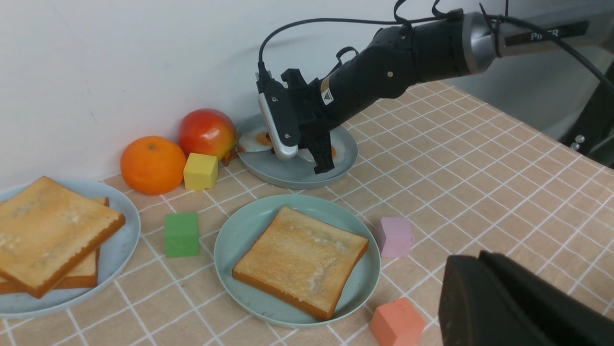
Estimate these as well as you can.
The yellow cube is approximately 42 mm in width.
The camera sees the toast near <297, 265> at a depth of 473 mm.
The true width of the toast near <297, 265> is 111 mm.
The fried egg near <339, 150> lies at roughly 670 mm from the camera.
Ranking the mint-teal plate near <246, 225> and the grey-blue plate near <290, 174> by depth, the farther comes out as the grey-blue plate.
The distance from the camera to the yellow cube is 552 mm.
